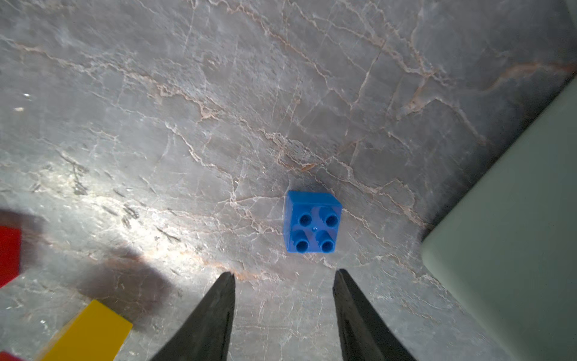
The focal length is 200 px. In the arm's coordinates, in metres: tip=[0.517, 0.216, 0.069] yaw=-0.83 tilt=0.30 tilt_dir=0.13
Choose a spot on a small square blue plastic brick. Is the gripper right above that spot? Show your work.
Small square blue plastic brick: pixel (313, 211)
Where the gripper would land: (272, 234)
Gap right in the picture ≈ 0.022 m
Gap up in the picture ≈ 0.024 m
Picture right, in the arm's axes = (cos(yaw), sin(yaw)) = (cos(-0.83), sin(-0.83)) = (0.675, -0.738)
Picture up, in the arm's axes = (-sin(yaw), cos(yaw)) = (0.738, 0.675)
Move = gap right · picture right + gap up · picture up = 0.022 · (0.675, -0.738) + 0.024 · (0.738, 0.675) = (0.033, 0.000) m
New position = tip + move = (0.517, 0.216) + (0.033, 0.000) = (0.550, 0.216) m
Length of the move = √(0.033² + 0.000²) = 0.033 m
Lined up (within 0.02 m)? 0.033 ≥ 0.02, so no
